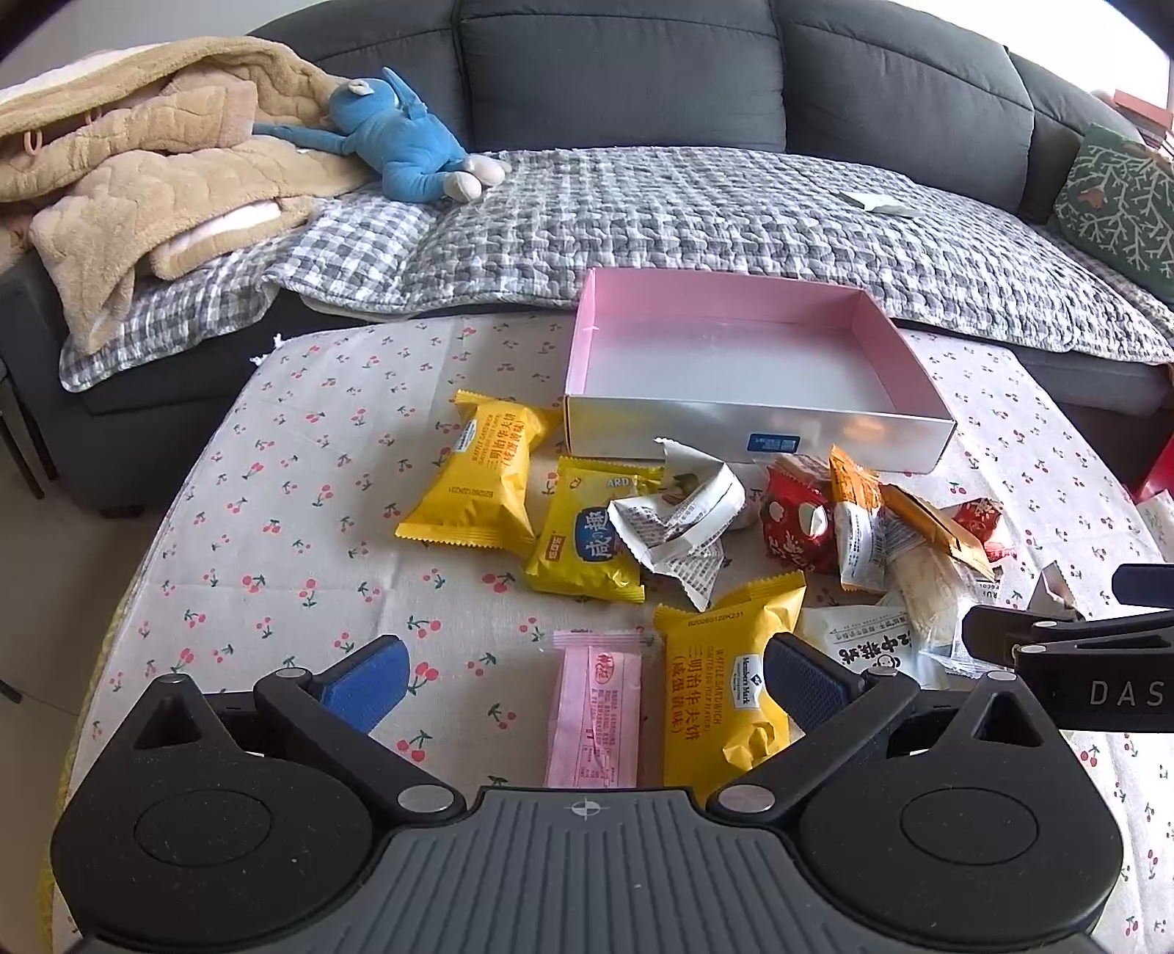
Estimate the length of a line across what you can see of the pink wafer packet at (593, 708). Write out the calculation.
Physical size ≈ 3.4 cm
Opposite edges: (556, 706), (641, 712)
Apparent size = √((641 - 556)² + (712 - 706)²) = 85 px
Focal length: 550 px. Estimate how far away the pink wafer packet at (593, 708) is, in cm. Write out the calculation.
Distance = focal length × physical size / apparent size = 550 × 3.4 / 85 = 22.0 cm
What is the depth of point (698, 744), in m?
0.18
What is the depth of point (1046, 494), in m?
0.31
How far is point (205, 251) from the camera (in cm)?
49.9
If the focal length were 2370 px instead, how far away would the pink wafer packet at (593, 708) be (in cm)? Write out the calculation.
Distance = focal length × physical size / apparent size = 2370 × 3.4 / 85 = 94.8 cm
